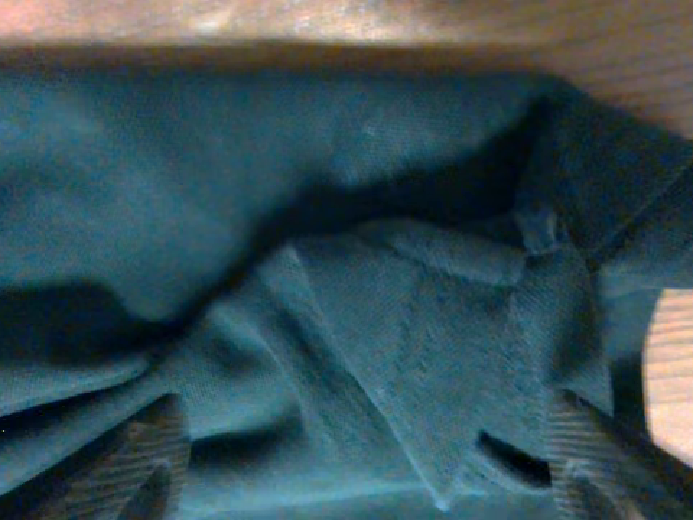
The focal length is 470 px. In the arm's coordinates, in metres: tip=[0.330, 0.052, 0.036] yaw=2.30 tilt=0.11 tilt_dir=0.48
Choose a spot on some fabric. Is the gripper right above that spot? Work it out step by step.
Fabric: pixel (357, 257)
Where the gripper would land: (368, 315)
Gap right in the image: about -0.003 m
Gap up in the image: about 0.016 m
Image right, in the arm's axes = (cos(yaw), sin(yaw)) = (cos(2.30), sin(2.30)) = (-0.666, 0.746)
Image up, in the arm's axes = (-sin(yaw), cos(yaw)) = (-0.746, -0.666)
Move = gap right * image right + gap up * image up = -0.003 * (-0.666, 0.746) + 0.016 * (-0.746, -0.666) = (-0.010, -0.013) m
New position = tip + move = (0.330, 0.052) + (-0.010, -0.013) = (0.320, 0.039) m
Length of the move = sqrt((-0.010)^2 + (-0.013)^2) = 0.016 m
Lined up (within 0.02 m)? 0.016 < 0.02, so yes
